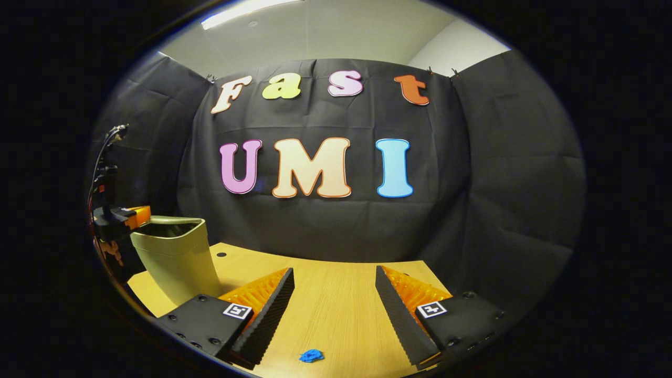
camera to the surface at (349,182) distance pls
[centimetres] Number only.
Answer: 68
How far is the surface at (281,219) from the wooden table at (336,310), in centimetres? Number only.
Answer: 49
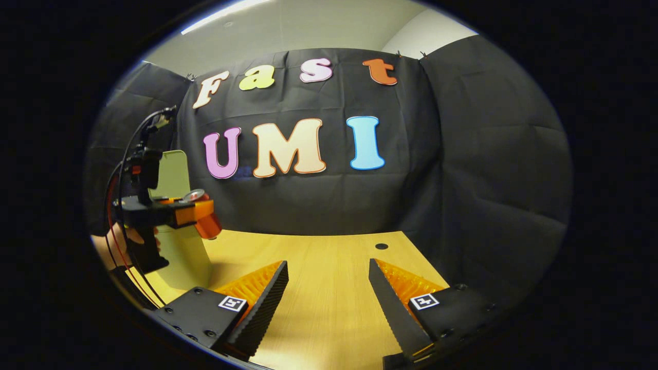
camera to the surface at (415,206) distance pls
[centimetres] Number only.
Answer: 72
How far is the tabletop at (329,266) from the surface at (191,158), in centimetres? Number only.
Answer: 100
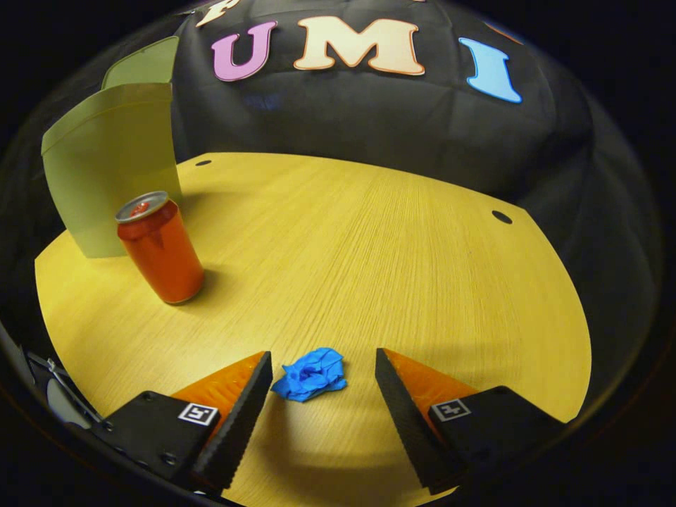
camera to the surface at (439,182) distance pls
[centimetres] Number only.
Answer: 51
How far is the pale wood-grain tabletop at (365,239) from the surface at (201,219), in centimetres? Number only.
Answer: 24
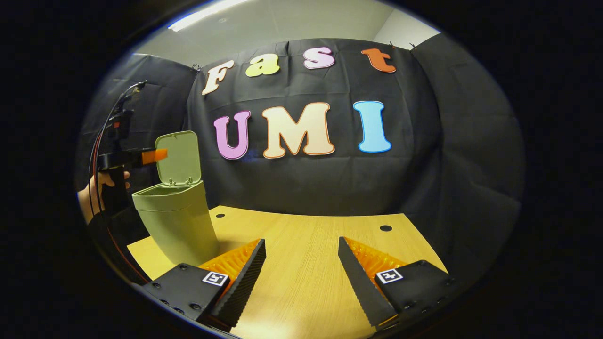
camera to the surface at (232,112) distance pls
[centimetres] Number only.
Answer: 76
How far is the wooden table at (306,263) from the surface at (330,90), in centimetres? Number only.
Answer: 80
